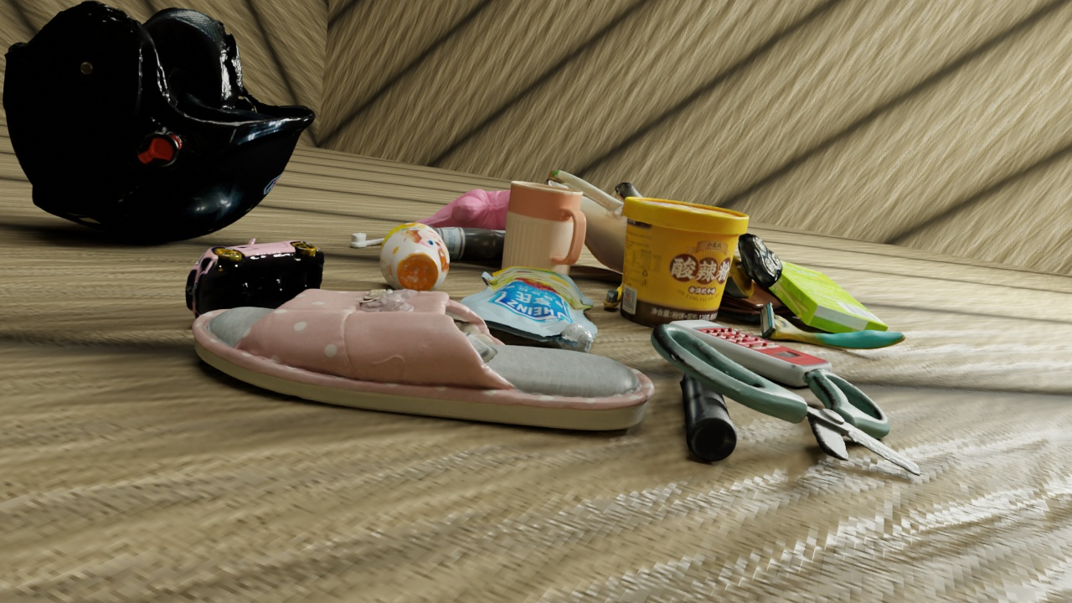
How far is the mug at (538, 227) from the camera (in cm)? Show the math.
Edges: (548, 185), (539, 268)
Actual size ~ 9.5 cm
Size in pixels = sqrt((548 - 539)**2 + (268 - 185)**2) = 83 px
Focal length ~ 770 px
Distance = focal length * actual size / size in pixels = 770 * 9.5 / 83 = 88.1 cm
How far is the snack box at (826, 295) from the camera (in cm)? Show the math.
Edges: (784, 261), (871, 329)
Actual size ~ 12.0 cm
Size in pixels = sqrt((871 - 784)**2 + (329 - 261)**2) = 110 px
Distance = focal length * actual size / size in pixels = 770 * 12.0 / 110 = 84.0 cm
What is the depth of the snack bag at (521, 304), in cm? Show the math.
Edges: (463, 297), (593, 342)
Actual size ~ 11.6 cm
Size in pixels = sqrt((593 - 463)**2 + (342 - 297)**2) = 138 px
Distance = focal length * actual size / size in pixels = 770 * 11.6 / 138 = 64.7 cm
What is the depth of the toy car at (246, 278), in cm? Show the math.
Edges: (185, 282), (323, 268)
Actual size ~ 10.0 cm
Size in pixels = sqrt((323 - 185)**2 + (282 - 268)**2) = 139 px
Distance = focal length * actual size / size in pixels = 770 * 10.0 / 139 = 55.4 cm
